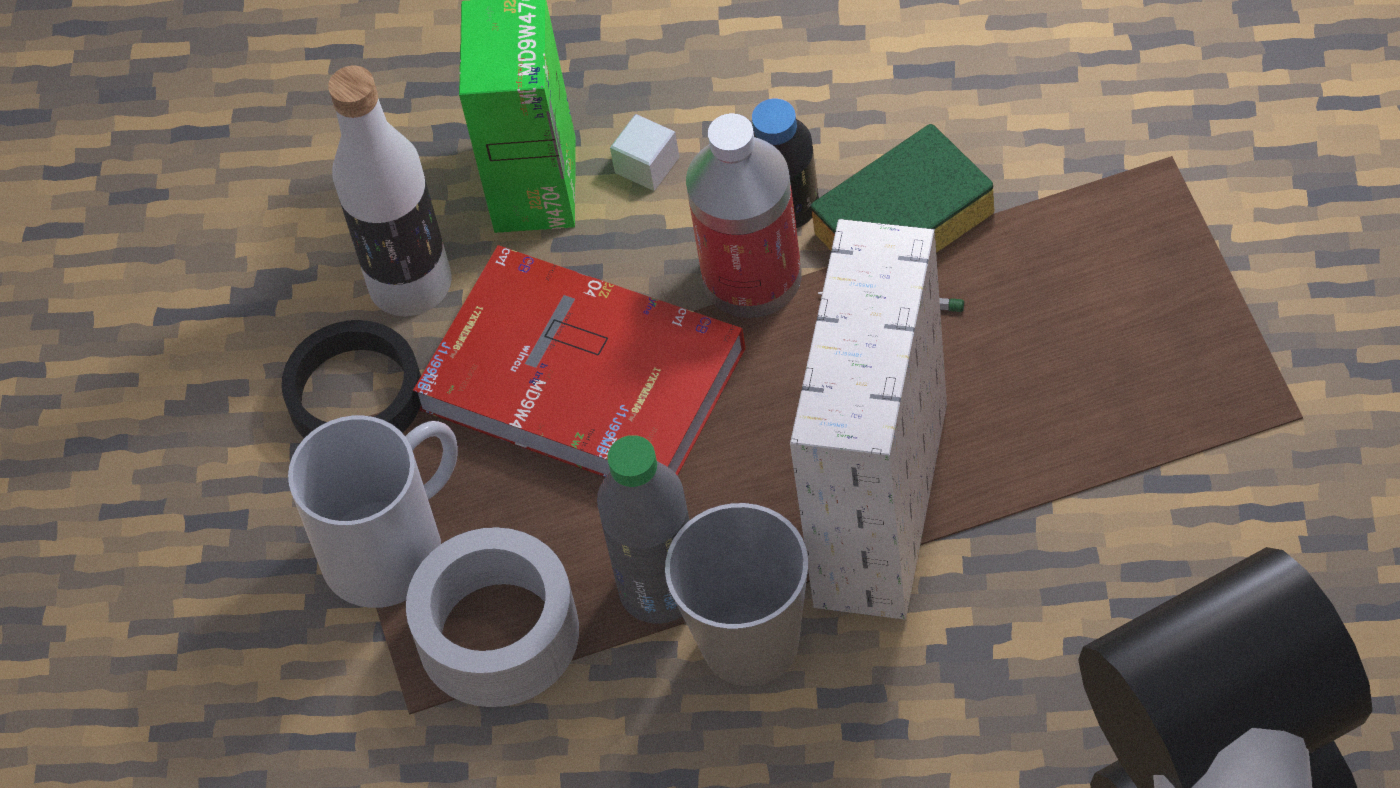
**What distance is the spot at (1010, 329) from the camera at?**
Approximately 8 feet.

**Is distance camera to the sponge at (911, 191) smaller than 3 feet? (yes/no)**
no

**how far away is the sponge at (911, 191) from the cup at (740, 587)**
approx 1 foot

